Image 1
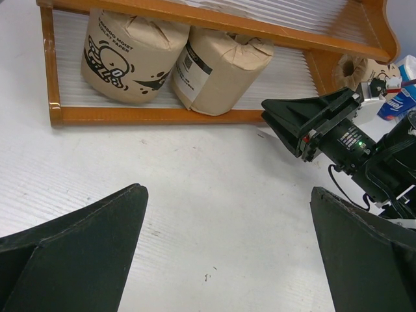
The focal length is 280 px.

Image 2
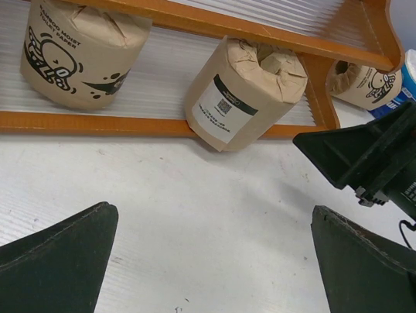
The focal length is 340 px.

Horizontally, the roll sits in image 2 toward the left.
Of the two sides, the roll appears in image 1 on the left.
